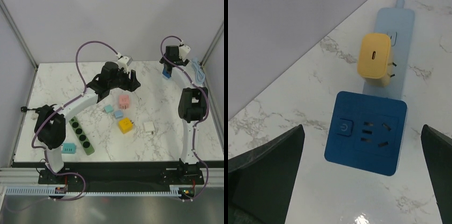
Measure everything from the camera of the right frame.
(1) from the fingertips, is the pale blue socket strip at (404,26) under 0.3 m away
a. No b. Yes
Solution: b
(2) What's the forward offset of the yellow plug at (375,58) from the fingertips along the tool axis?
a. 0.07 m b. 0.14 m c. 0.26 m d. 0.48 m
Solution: a
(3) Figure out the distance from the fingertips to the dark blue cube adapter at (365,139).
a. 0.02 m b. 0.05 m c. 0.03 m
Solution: a
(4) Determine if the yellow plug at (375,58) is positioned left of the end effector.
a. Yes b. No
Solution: b
